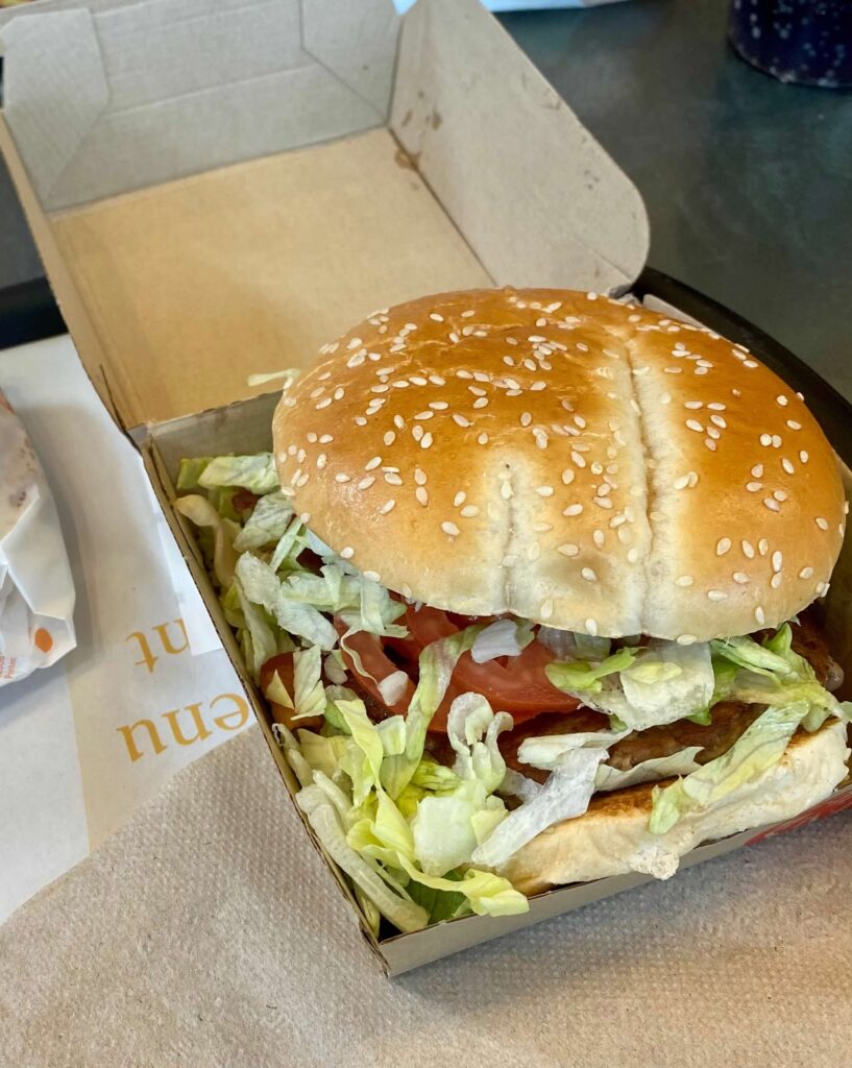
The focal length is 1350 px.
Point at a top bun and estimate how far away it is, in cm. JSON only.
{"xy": [564, 468], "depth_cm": 25.6}
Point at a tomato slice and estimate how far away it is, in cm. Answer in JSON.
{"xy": [490, 675], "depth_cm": 27.6}
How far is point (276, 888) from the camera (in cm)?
27.8
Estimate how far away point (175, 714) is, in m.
0.31
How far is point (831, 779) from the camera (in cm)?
26.7
